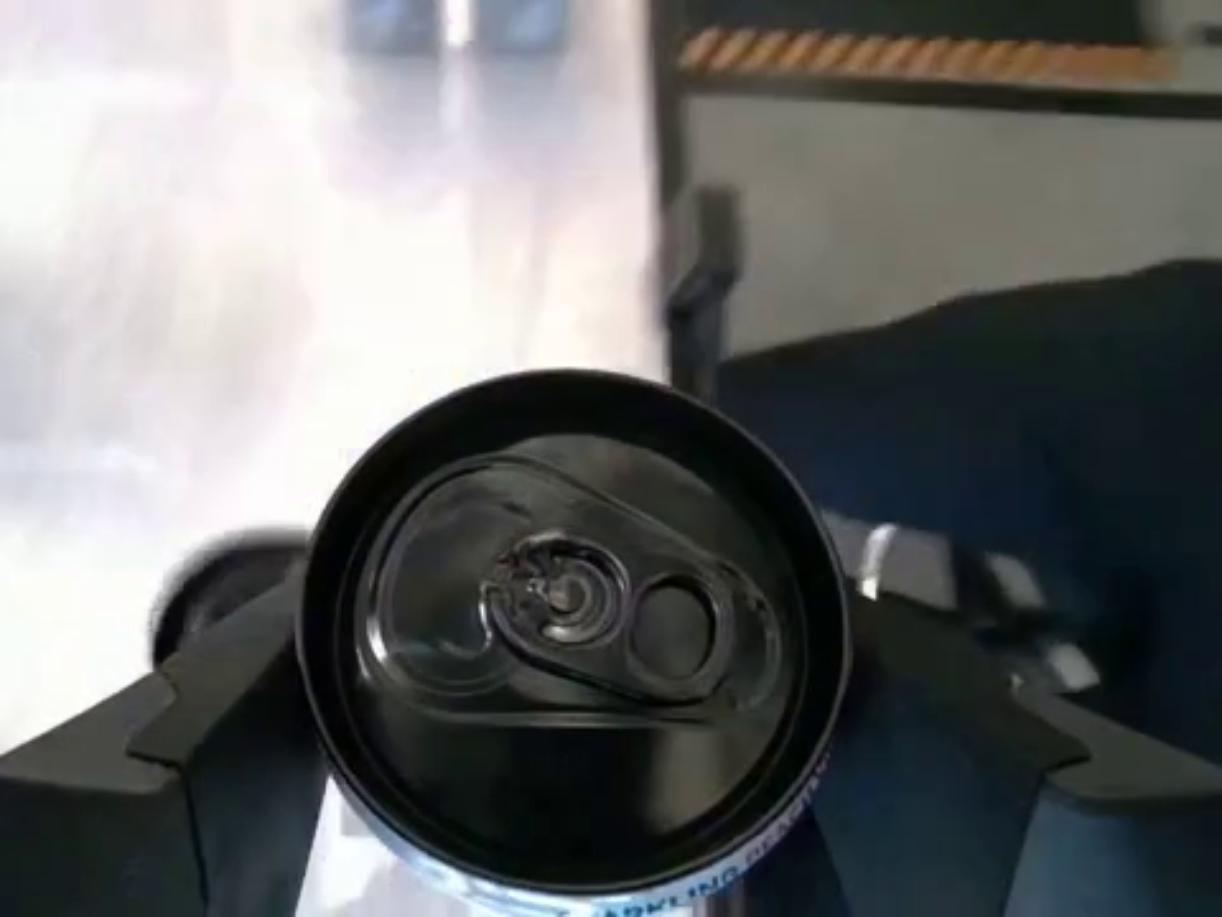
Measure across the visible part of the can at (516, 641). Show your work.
Actual size ≈ 5.6 cm
Opposite edges: (299, 641), (849, 641)
Size in pixels = 849 - 299 = 550 px
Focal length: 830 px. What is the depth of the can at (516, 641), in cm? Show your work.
Distance from the camera = focal length × actual size / size in pixels = 830 × 5.6 / 550 = 8.5 cm
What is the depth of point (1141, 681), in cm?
36.9
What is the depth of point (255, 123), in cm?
44.2
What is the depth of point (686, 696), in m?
0.080
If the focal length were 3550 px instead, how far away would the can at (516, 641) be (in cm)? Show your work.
Distance from the camera = focal length × actual size / size in pixels = 3550 × 5.6 / 550 = 36.1 cm
